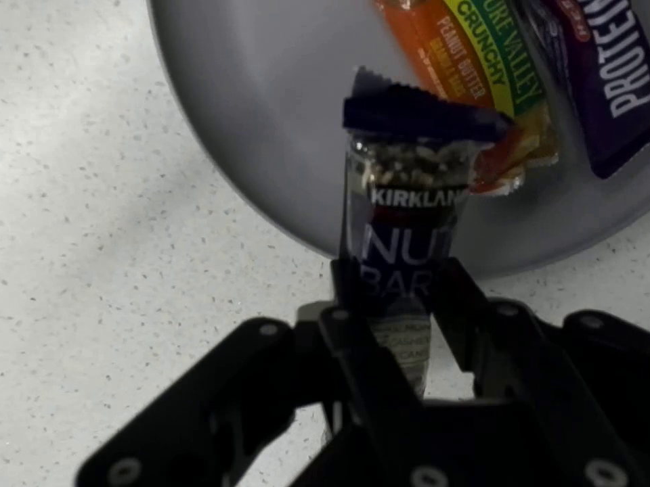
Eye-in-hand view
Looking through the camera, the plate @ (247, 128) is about 228 millimeters away.
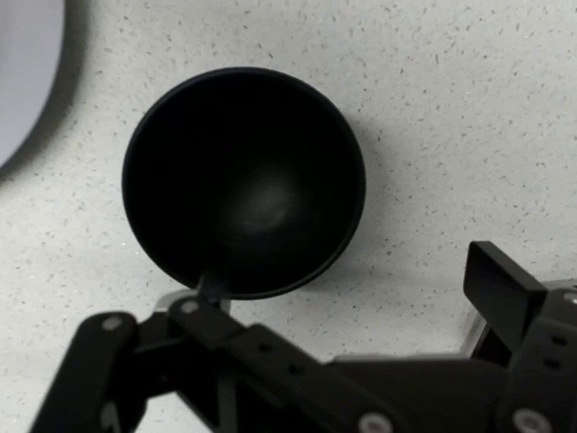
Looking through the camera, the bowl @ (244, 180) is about 257 millimeters away.
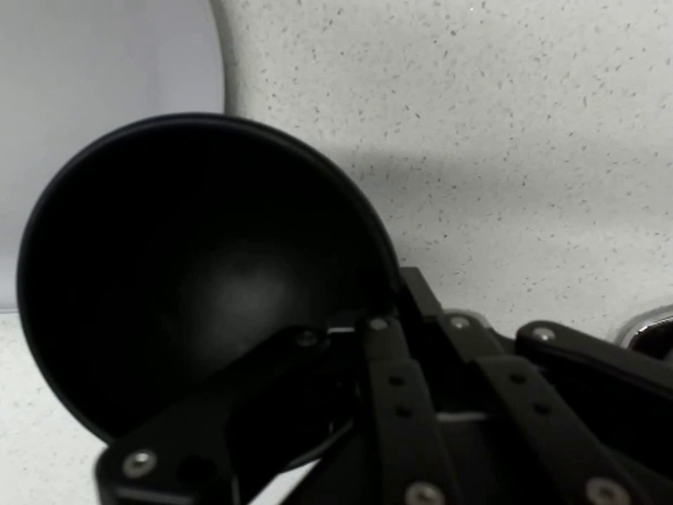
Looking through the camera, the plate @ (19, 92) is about 250 millimeters away.
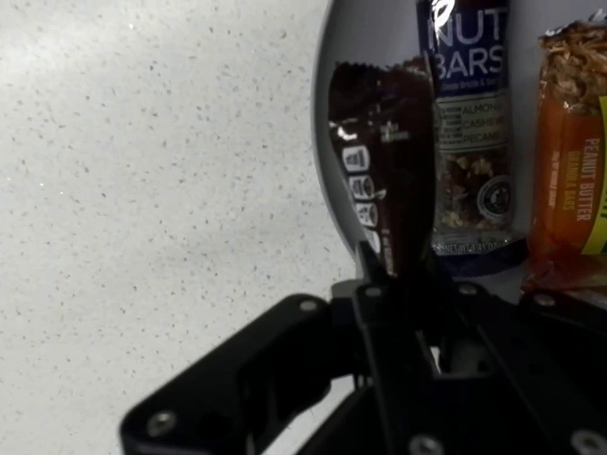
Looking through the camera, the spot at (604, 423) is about 73 millimeters away.
